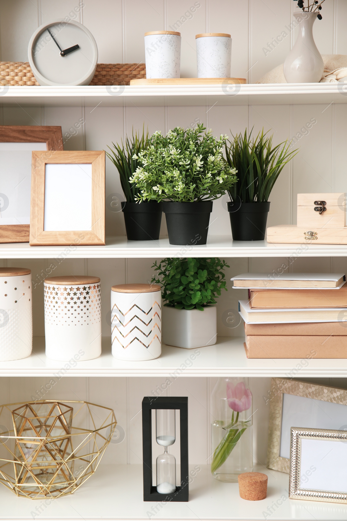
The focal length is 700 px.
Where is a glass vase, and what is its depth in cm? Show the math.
Location: (231, 429)
Edges: (230, 482), (232, 378)
Size in pixels = sqrt((232 - 230)**2 + (482 - 378)**2) = 104 px
True size ~ 21.9 cm
Depth = focal length * true size / size in pixels = 700 * 21.9 / 104 = 147.4 cm
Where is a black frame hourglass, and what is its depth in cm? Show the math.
Location: (147, 445)
Edges: (163, 396), (166, 499)
Size in pixels = sqrt((166 - 163)**2 + (499 - 396)**2) = 103 px
True size ~ 20.3 cm
Depth = focal length * true size / size in pixels = 700 * 20.3 / 103 = 138.0 cm
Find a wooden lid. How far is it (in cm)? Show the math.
Location: (72, 280)
Edges: (45, 280), (99, 280)
Size in pixels = 99 - 45 = 54 px
True size ~ 10.8 cm
Depth = focal length * true size / size in pixels = 700 * 10.8 / 54 = 140.0 cm
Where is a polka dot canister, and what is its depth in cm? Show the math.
Location: (73, 318)
Edges: (72, 275), (74, 359)
Size in pixels = sqrt((74 - 72)**2 + (359 - 275)**2) = 84 px
True size ~ 16.3 cm
Depth = focal length * true size / size in pixels = 700 * 16.3 / 84 = 135.8 cm
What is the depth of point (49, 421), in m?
1.535
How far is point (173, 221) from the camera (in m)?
1.339
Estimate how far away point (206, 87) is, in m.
1.300
